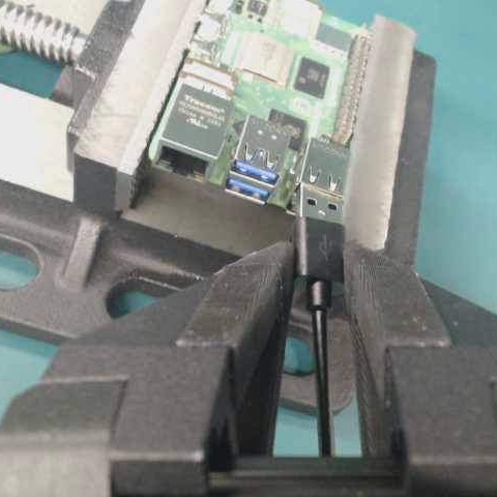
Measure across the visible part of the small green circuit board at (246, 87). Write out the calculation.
Real size: about 5.7 cm
Edge pixels: (184, 65), (352, 126)
Size in the image = sqrt((352 - 184)^2 + (126 - 65)^2) = 179 px
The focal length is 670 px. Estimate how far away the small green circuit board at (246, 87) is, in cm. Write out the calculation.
Depth = focal length * real size / size in the image = 670 * 5.7 / 179 = 21.3 cm
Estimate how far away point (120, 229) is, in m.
0.218
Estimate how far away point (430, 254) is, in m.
0.293
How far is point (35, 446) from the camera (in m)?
0.068
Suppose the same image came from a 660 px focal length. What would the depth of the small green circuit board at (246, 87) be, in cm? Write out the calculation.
Depth = focal length * real size / size in the image = 660 * 5.7 / 179 = 21.0 cm
